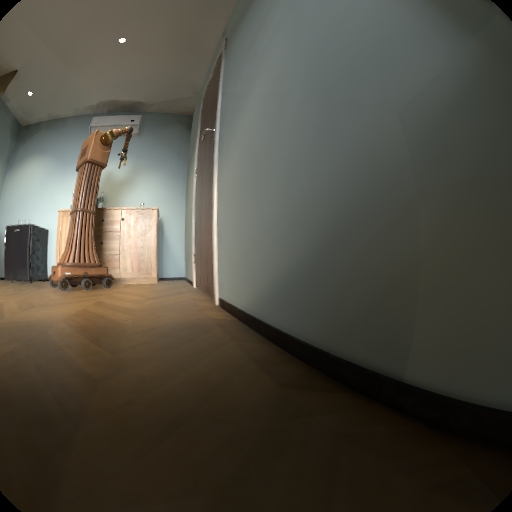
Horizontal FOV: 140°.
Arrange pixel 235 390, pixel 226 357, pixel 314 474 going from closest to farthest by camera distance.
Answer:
pixel 314 474
pixel 235 390
pixel 226 357

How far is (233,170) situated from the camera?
2.488 ft

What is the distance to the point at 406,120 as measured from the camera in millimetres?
168

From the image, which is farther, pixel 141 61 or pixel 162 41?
pixel 141 61

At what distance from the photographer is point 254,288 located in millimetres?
588

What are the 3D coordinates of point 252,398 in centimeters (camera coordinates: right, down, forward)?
(-0.5, 20.2, 25.0)

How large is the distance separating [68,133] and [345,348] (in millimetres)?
3986

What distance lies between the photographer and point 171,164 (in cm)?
262.3

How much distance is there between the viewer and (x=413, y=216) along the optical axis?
185 millimetres

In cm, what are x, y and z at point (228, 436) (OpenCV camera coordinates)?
(-3.1, 20.0, 17.0)

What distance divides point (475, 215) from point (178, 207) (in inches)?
114.30

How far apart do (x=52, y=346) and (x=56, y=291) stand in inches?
53.45

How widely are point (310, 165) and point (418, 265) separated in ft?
0.839

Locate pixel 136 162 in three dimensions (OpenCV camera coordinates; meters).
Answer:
(-1.679, -1.313, 2.410)

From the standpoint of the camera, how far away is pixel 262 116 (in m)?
0.521

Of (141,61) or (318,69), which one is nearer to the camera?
(318,69)

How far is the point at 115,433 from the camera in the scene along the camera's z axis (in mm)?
138

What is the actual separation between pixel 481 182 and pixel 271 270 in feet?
1.444

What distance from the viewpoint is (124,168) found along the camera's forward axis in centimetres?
233.8

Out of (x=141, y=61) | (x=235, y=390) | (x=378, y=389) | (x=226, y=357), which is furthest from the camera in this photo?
(x=141, y=61)

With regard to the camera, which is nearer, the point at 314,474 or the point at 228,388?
the point at 314,474

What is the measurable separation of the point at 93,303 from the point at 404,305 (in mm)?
1235

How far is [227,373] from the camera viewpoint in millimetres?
327
